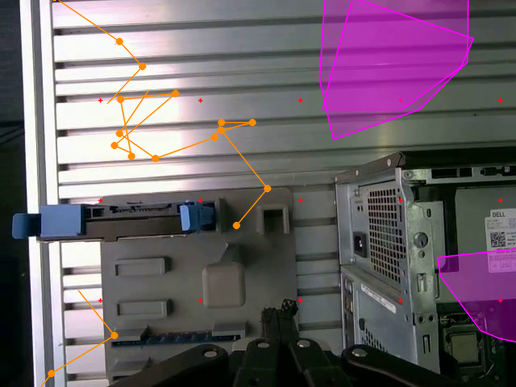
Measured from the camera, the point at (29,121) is 36 centimetres away.
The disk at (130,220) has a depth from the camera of 21 centimetres.
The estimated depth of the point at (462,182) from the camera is 20 centimetres.
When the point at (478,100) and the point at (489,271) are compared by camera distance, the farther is the point at (478,100).
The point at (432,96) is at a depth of 38 centimetres.
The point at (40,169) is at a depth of 36 centimetres.
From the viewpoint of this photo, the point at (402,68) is 38 centimetres away.
